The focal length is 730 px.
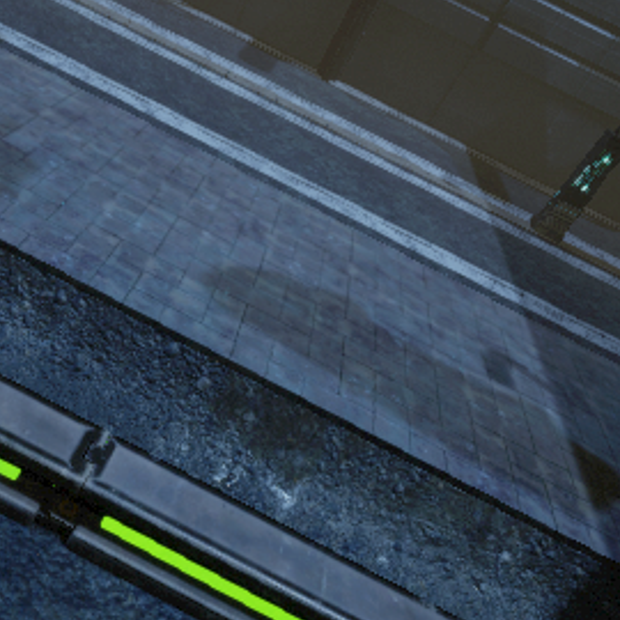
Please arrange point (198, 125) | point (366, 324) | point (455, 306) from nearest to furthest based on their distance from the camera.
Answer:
point (366, 324) → point (455, 306) → point (198, 125)

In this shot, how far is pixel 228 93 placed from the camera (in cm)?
1488

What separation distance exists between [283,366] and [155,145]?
476 cm

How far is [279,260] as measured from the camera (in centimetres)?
998

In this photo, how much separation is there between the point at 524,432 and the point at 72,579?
5766 millimetres

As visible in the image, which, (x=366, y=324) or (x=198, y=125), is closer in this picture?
(x=366, y=324)

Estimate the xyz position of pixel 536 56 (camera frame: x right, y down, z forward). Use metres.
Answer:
(5.60, -6.61, 19.84)

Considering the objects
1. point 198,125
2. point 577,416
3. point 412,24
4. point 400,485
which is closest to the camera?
point 400,485

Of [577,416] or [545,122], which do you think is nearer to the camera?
[577,416]

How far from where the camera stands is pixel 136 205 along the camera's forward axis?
9190 millimetres

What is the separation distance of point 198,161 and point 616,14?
516 inches

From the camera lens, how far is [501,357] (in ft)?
36.2

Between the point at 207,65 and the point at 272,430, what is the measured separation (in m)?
10.5

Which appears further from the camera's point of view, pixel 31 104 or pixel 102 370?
pixel 31 104

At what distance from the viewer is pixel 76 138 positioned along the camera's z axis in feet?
32.3

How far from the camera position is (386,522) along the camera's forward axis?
7964 millimetres

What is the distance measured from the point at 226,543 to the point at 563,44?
1745 centimetres

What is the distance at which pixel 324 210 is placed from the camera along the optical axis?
1224 cm

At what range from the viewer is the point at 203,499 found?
21.3 ft

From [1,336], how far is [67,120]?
4320mm

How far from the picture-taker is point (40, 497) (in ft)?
20.3

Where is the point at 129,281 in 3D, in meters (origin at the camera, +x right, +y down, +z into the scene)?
(-2.00, -0.32, 7.79)

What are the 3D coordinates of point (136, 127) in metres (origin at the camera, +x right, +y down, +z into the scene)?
(-2.78, -2.92, 11.18)
